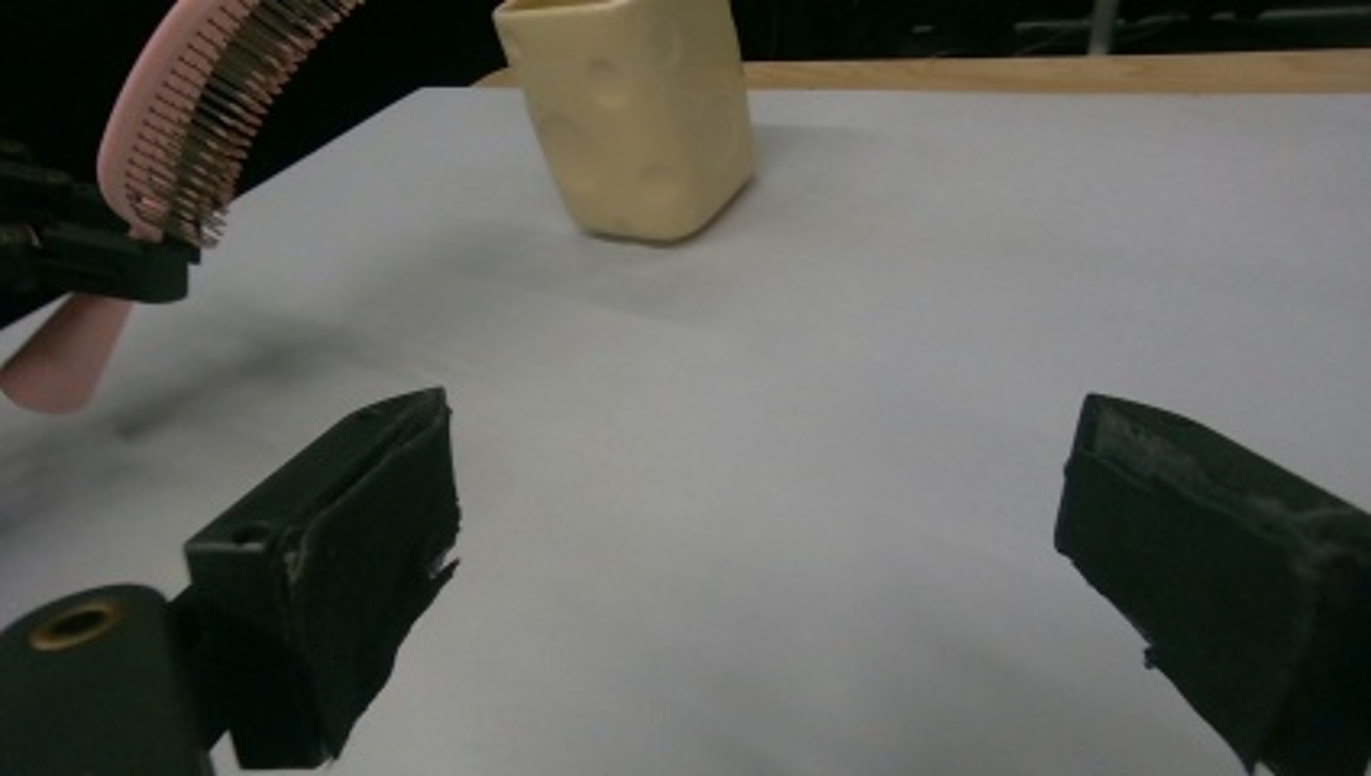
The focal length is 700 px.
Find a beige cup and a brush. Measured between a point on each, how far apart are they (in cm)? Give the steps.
Beige cup: pixel (625, 66), depth ≈ 27.7 cm
Brush: pixel (224, 53), depth ≈ 21.5 cm
Gap in the image plane ≈ 12.1 cm
Depth gap = 27.7 - 21.5 = 6.2 cm
Total distance = sqrt(gap in the image plane^2 + depth gap^2) = sqrt(12.1^2 + 6.2^2) = 13.6 cm
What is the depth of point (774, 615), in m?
0.190
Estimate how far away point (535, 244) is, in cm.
37.2
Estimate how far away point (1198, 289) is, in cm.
23.9
